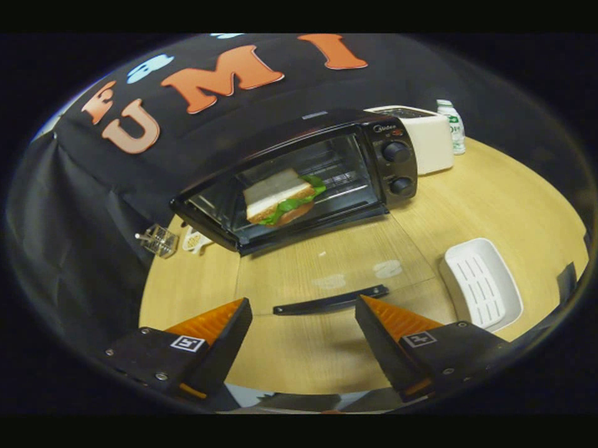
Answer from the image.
direct distance the sandwich located at (283, 196)–the point at (377, 252) ... 16.9 centimetres
the point at (354, 191) camera depth ... 33.1 centimetres
the bottle located at (455, 124) depth value ... 29.1 centimetres
Distance (the point at (242, 351), the bottle located at (455, 124)) ... 64.1 centimetres
